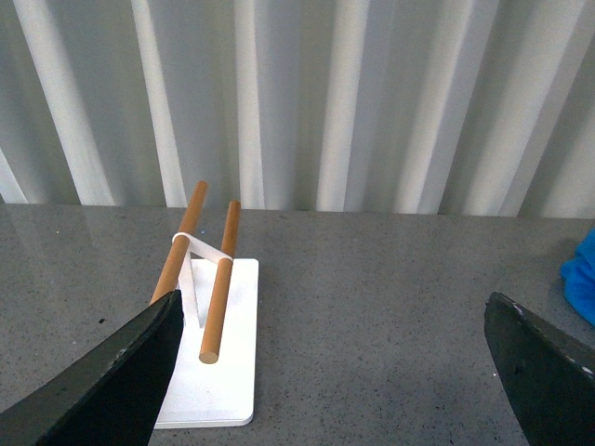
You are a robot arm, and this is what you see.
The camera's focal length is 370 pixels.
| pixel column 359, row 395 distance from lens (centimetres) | 38 |
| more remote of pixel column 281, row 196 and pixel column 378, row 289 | pixel column 281, row 196 |
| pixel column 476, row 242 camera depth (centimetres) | 64 |
